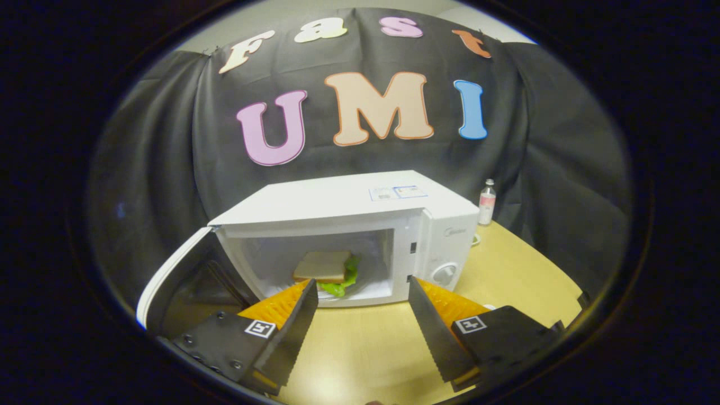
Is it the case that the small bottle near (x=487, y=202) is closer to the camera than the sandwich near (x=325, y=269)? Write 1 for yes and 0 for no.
0

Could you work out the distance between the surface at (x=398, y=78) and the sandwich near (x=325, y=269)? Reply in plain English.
approx 700 millimetres

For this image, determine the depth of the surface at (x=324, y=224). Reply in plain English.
233 millimetres from the camera.

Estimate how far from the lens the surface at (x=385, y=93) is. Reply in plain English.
It's roughly 503 millimetres from the lens.

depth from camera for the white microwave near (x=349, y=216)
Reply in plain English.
230 millimetres, roughly.

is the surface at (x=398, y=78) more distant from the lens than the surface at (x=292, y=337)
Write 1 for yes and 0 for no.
1

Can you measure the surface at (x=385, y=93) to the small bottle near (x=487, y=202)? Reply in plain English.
Roughly 566 millimetres.

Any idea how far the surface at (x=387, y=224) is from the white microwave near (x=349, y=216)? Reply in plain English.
It's about 54 millimetres.

